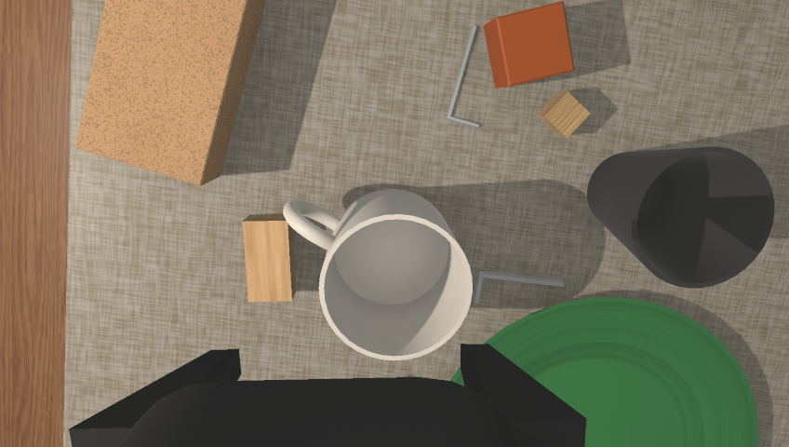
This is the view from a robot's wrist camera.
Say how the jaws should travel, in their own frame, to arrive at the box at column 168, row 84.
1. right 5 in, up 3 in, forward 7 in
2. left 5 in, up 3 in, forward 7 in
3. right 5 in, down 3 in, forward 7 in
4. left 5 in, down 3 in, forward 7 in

2. left 5 in, up 3 in, forward 7 in

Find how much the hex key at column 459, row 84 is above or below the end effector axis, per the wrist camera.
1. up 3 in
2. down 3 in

1. up 3 in

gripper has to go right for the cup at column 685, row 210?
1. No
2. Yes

2. Yes

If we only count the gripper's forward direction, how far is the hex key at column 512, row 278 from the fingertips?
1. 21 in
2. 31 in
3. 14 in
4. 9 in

4. 9 in

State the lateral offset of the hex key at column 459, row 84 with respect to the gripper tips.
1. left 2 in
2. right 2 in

2. right 2 in

